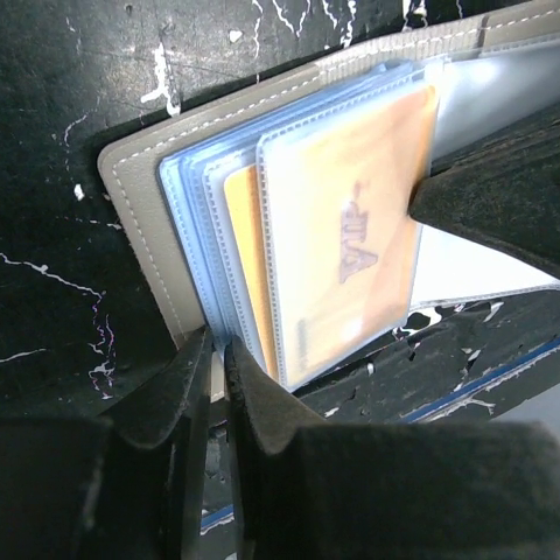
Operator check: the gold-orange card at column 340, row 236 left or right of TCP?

Right.

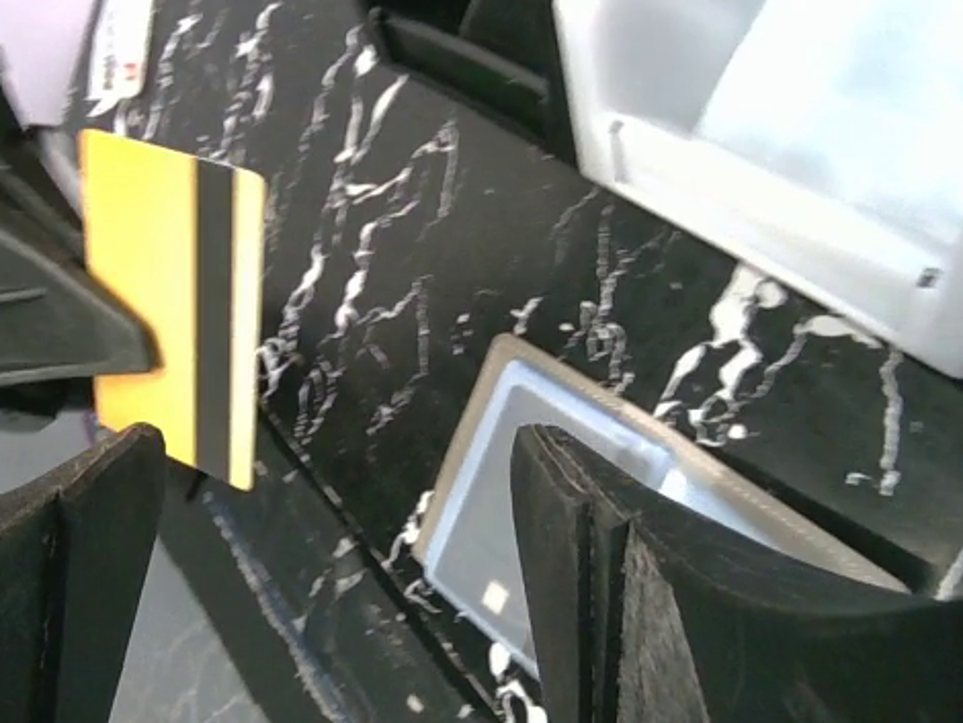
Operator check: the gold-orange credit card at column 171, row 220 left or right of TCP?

Left.

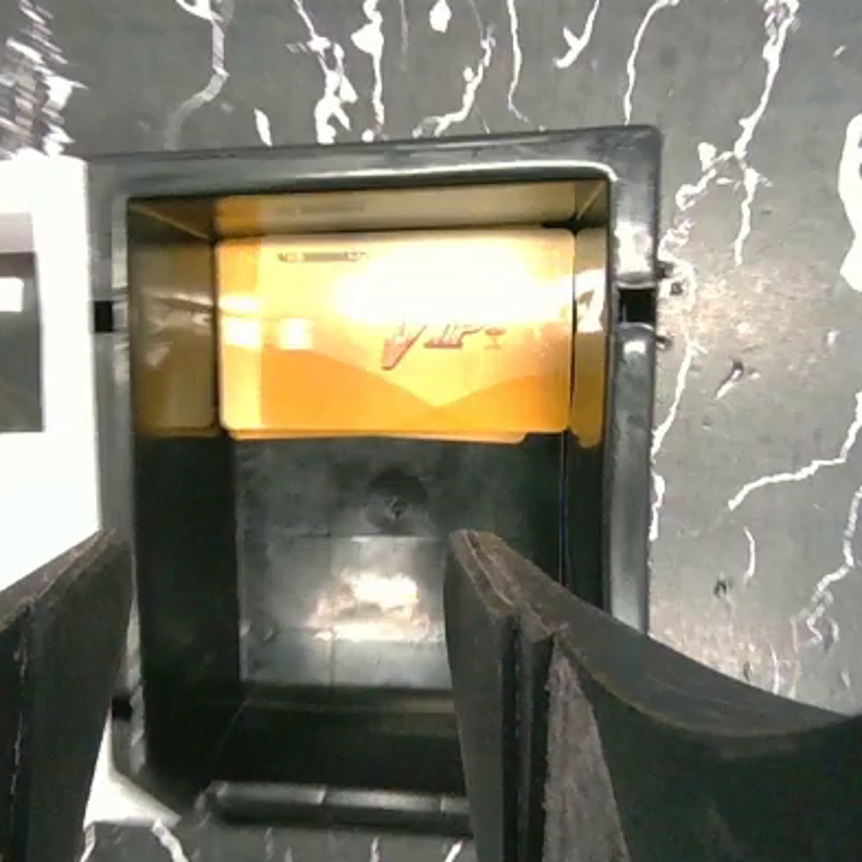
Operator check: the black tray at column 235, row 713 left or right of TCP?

Left.

